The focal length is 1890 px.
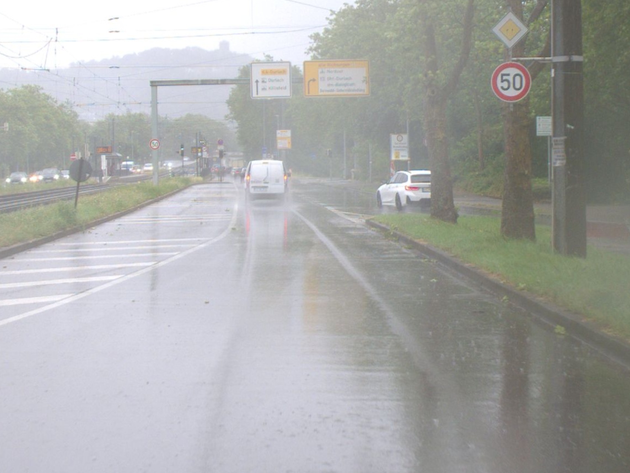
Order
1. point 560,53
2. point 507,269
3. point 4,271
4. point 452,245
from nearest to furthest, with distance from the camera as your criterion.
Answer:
point 507,269
point 4,271
point 560,53
point 452,245

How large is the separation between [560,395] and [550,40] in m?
5.22

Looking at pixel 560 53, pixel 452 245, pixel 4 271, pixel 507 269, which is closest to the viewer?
pixel 507 269

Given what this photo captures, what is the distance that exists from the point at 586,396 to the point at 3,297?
10005mm

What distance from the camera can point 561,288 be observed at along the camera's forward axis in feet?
66.7

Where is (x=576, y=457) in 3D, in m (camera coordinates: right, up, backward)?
(3.84, -3.22, -27.79)

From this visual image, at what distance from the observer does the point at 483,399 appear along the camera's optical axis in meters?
28.1

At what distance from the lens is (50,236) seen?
35.7m

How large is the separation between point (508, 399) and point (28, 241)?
9146 mm

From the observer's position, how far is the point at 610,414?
91.3 feet

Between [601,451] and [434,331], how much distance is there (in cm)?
301

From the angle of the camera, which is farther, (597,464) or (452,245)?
(452,245)

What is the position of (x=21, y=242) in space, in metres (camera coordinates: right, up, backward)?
(-4.99, -0.10, -32.10)

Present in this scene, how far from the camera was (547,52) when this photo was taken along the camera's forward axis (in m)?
28.0

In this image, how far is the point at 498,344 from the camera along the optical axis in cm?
2810

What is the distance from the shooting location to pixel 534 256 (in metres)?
26.6

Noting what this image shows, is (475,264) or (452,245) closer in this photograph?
(475,264)

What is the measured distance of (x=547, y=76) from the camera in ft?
91.6

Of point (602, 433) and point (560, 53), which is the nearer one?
point (602, 433)

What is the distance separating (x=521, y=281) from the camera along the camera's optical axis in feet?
74.7

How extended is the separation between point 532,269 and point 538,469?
5.80 metres

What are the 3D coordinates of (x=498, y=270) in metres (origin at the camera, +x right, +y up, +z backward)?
(2.74, -0.50, -28.23)

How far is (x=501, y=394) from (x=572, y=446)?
1.29 metres
